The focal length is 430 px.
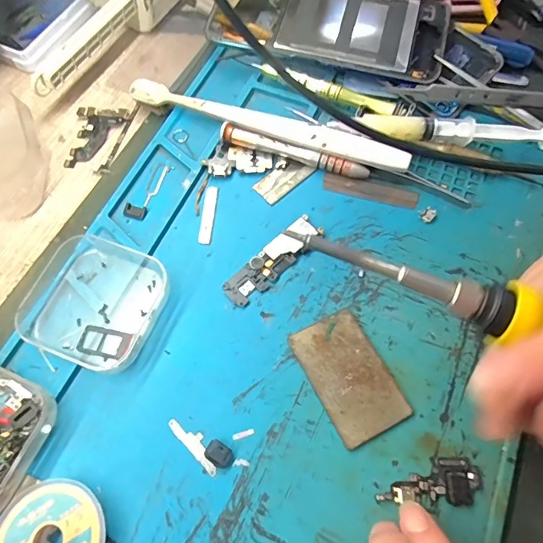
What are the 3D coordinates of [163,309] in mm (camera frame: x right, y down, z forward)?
(-57, 20, 229)

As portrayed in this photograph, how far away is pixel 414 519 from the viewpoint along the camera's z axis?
17.9 cm

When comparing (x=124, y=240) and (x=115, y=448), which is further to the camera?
(x=124, y=240)

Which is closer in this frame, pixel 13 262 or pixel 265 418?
pixel 265 418

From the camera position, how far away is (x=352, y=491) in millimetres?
196

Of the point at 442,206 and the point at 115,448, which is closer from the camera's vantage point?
the point at 115,448

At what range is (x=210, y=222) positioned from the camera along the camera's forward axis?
10.05 inches

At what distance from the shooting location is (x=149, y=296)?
231 mm

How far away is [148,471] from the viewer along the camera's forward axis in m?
0.200

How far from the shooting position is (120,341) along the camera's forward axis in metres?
0.221

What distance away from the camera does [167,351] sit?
222 millimetres

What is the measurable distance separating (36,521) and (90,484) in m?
0.024

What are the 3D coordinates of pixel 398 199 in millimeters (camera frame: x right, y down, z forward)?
(76, -43, 260)

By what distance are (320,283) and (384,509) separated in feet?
0.365

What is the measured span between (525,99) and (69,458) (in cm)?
33.0

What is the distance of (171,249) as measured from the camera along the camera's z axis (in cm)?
24.8

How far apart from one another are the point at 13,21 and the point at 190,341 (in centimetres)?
30.5

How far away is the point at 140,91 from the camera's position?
28.4 cm

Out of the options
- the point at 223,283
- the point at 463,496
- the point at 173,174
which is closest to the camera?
the point at 463,496

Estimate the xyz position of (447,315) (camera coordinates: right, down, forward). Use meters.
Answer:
(0.093, 0.023, 0.229)

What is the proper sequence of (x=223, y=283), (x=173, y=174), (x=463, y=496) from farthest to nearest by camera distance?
1. (x=173, y=174)
2. (x=223, y=283)
3. (x=463, y=496)

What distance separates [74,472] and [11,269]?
121 millimetres

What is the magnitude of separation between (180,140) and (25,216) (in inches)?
4.17
